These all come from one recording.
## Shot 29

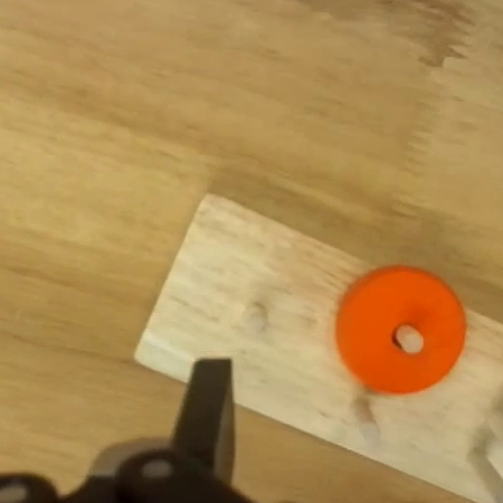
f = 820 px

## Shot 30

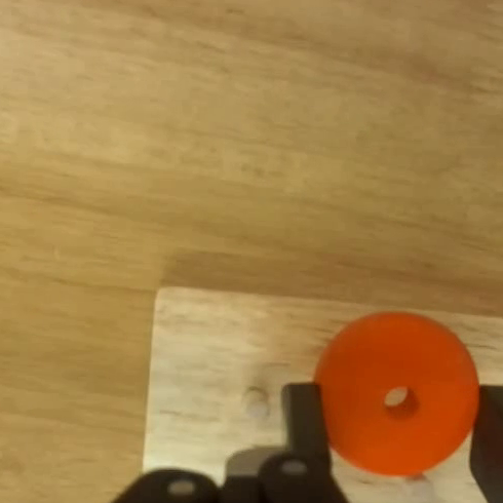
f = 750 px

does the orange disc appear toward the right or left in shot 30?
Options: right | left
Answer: right
